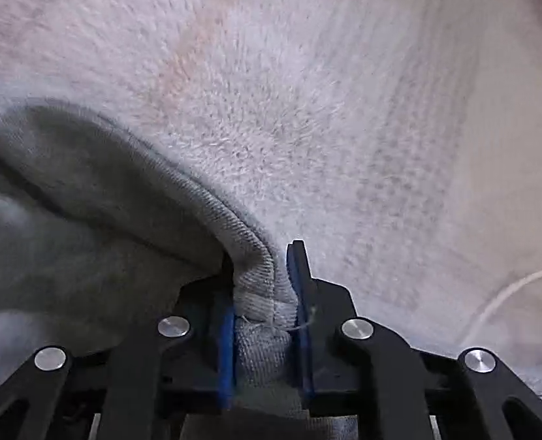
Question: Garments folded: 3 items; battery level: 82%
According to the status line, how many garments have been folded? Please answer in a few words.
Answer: 3 items

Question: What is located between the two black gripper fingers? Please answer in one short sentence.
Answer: A fold of grey fabric is between the two black gripper fingers.

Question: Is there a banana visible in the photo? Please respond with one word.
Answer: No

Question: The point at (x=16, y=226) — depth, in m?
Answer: That's 0.113m.

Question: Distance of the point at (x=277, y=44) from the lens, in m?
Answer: I'd estimate 0.159m.

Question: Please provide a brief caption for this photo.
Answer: Gripper pinching grey fabric

